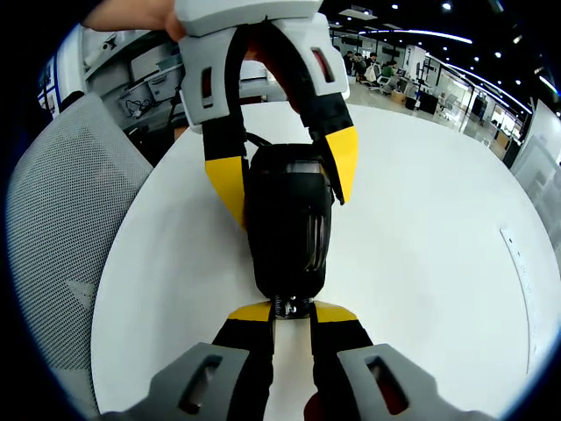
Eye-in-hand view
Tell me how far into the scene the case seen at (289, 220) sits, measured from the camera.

8.7cm.

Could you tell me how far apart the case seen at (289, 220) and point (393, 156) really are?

25.6cm.

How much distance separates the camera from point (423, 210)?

18.3cm.

